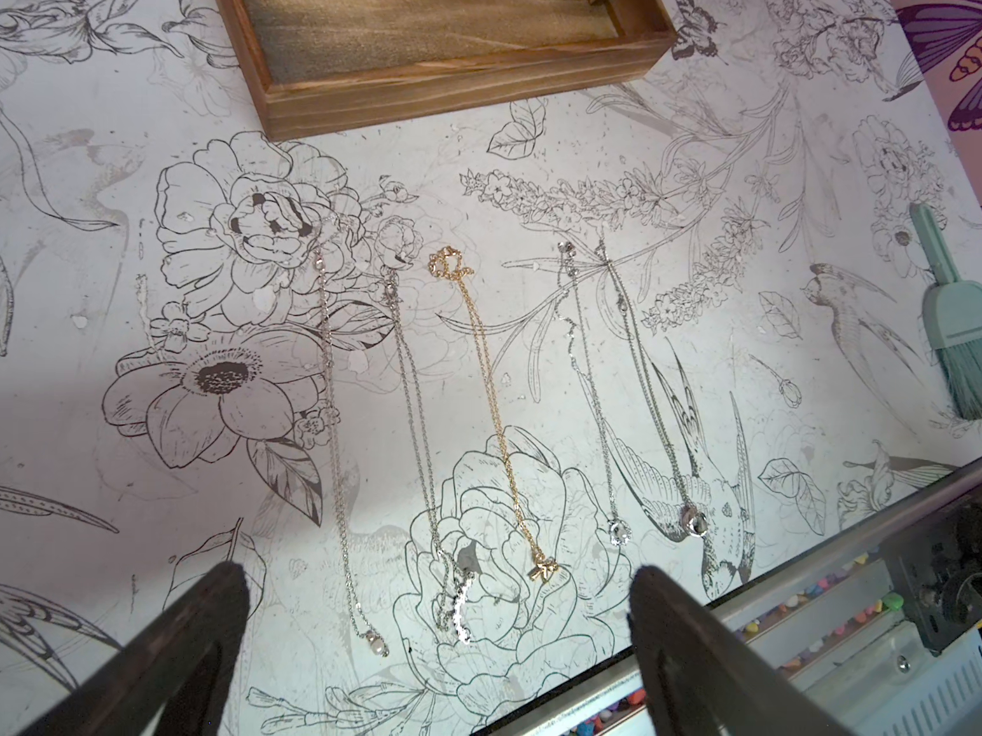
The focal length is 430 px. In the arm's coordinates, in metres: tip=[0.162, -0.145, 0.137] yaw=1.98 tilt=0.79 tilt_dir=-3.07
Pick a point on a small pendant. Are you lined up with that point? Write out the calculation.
Small pendant: at (620, 531)
Spot straight below the gripper: (359, 521)
Offset right in the picture ≈ 0.156 m
Offset up in the picture ≈ -0.010 m
Picture right, in the arm's axes = (cos(yaw), sin(yaw)) = (cos(1.98), sin(1.98)) = (-0.398, 0.917)
Picture up, in the arm's axes = (-sin(yaw), cos(yaw)) = (-0.917, -0.398)
Move = offset right × picture right + offset up × picture up = 0.156 × (-0.398, 0.917) + (-0.010) × (-0.917, -0.398) = (-0.053, 0.147) m
New position = tip + move = (0.162, -0.145) + (-0.053, 0.147) = (0.109, 0.002) m
Distance to move = √((-0.053)² + 0.147²) = 0.156 m
Lined up (within 0.02 m)? 0.156 ≥ 0.02, so no
